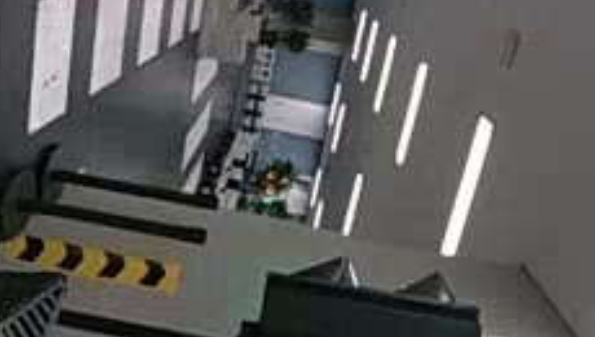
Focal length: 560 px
[request] Which one is closer to the lens, point (187,247) or point (97,123), in this image? Tell me briefly.
[reply] Point (187,247) is the nearer one.
[request] Which one is closer to the lens, point (360,221) or point (24,89), in this image? Tell me briefly.
[reply] Point (24,89) is the nearer one.
[request] Which one is closer to the lens, point (125,255) or point (477,29), in this image? Tell me briefly.
[reply] Point (125,255) is the nearer one.
[request] Please report the distance between the lens and point (187,304). In metres, please. Tell me briefly.
[reply] I'd estimate 2.62 metres.
